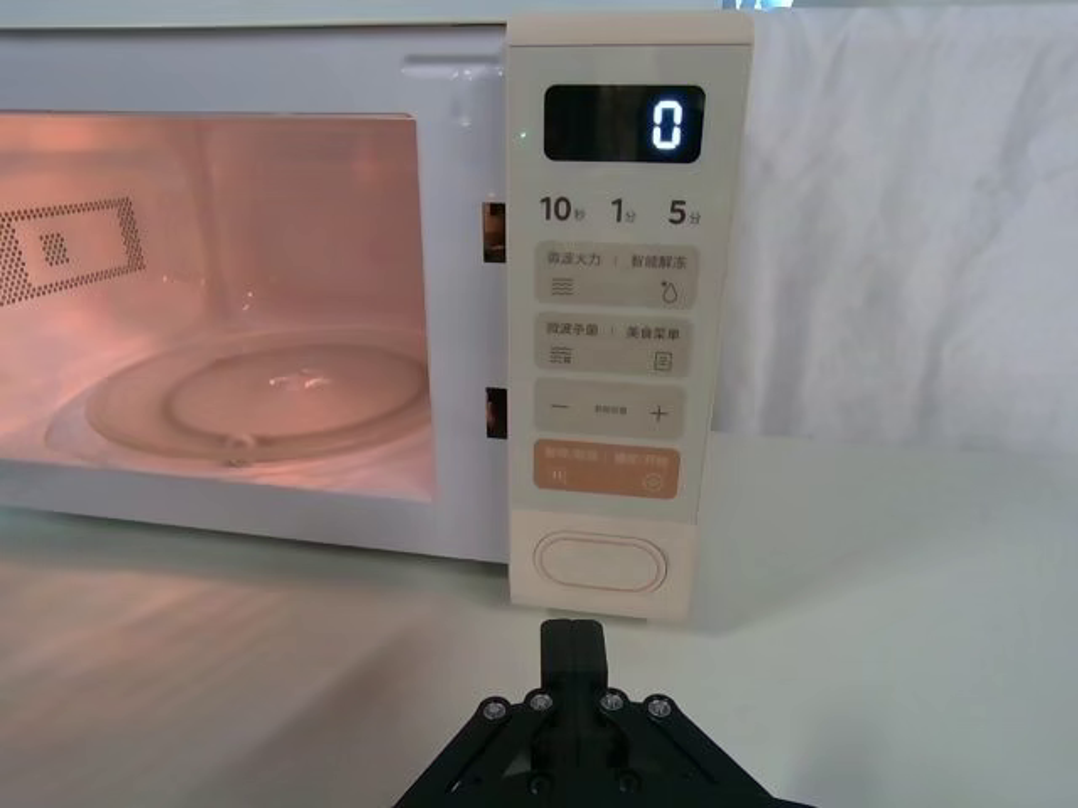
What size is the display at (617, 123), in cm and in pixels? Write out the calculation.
Actual span ≈ 5.2 cm
Opposite edges: (544, 122), (701, 125)
Span in pixels = √((701 − 544)² + (125 − 122)²) = 157 px
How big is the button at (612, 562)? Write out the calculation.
Actual span ≈ 5.8 cm
Opposite edges: (534, 555), (666, 568)
Span in pixels = √((666 − 534)² + (568 − 555)²) = 133 px
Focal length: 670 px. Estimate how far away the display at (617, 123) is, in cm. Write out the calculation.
Distance from the camera = focal length × actual span ÷ span in pixels = 670 × 5.2 ÷ 157 = 22.2 cm
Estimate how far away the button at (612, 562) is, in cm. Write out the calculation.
Distance from the camera = focal length × actual span ÷ span in pixels = 670 × 5.8 ÷ 133 = 29.2 cm
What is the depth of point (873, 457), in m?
0.48
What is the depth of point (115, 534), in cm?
36.9
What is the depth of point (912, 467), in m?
0.47
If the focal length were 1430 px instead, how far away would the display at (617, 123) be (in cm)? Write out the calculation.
Distance from the camera = focal length × actual span ÷ span in pixels = 1430 × 5.2 ÷ 157 = 47.4 cm
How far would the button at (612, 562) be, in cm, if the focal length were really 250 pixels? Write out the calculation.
Distance from the camera = focal length × actual span ÷ span in pixels = 250 × 5.8 ÷ 133 = 10.9 cm
